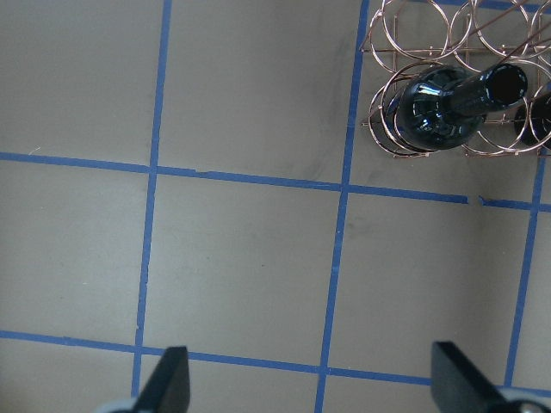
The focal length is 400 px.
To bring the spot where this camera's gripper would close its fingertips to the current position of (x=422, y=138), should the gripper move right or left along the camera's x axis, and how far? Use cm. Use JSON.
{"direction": "right", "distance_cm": 10.9}

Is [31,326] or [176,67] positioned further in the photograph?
[31,326]

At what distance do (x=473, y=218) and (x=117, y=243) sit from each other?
1.500 feet

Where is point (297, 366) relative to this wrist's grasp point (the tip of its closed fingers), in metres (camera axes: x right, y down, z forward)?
(0.011, 0.155, 0.364)

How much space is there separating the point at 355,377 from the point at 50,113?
0.525 meters

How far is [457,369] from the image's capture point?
0.123 meters

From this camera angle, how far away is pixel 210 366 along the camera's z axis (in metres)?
0.528

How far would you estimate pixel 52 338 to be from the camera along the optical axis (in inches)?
21.01

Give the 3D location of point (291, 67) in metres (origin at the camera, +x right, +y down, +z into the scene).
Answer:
(0.013, -0.170, 0.495)

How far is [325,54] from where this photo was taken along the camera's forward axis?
1.616 feet

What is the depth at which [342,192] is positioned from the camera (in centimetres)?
50.5

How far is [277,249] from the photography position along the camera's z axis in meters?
0.513

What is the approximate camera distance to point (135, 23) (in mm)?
498

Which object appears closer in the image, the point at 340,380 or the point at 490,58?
the point at 490,58

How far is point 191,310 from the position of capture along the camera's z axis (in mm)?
523

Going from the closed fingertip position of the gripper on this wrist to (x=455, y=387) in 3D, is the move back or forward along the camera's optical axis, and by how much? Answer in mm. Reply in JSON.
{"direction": "back", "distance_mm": 34}

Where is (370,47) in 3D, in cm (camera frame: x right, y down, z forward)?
(11.1, -19.3, 49.0)

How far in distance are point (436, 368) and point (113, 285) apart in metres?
0.475

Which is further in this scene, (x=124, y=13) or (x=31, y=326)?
(x=31, y=326)

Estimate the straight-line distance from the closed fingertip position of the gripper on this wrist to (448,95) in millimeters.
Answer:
234

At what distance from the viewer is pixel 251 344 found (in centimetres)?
52.4

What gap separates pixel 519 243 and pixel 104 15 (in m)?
0.597

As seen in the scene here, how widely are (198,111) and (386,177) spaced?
0.827 ft

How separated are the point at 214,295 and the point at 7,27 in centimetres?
43.5

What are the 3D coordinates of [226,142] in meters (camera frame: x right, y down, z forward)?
(-0.068, -0.078, 0.505)
